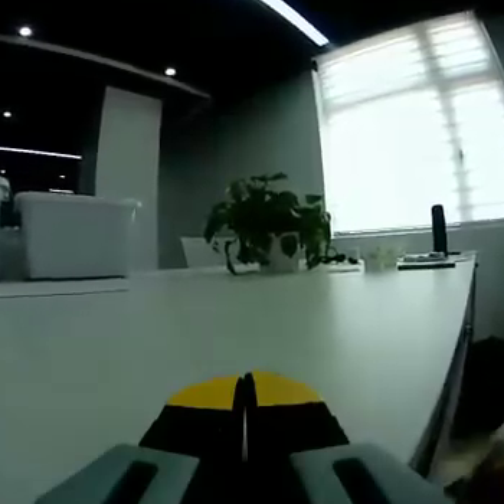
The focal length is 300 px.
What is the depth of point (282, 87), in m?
2.955
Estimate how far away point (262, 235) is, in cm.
96.0
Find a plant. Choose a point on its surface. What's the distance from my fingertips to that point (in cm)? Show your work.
Where the fingertips would meet: pixel (238, 344), depth ≈ 12.4 cm
Plant: pixel (259, 213), depth ≈ 94.5 cm
Ahead = object depth - fingertip depth = 94.5 - 12.4 = 82.1 cm
Right of the fingertips ≈ 4.9 cm
Down from the fingertips ≈ -9.1 cm
Straight-line distance = √(ahead² + right² + down²) = √(82.1² + 4.9² + (-9.1)²) = 82.7 cm
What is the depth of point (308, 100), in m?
2.736
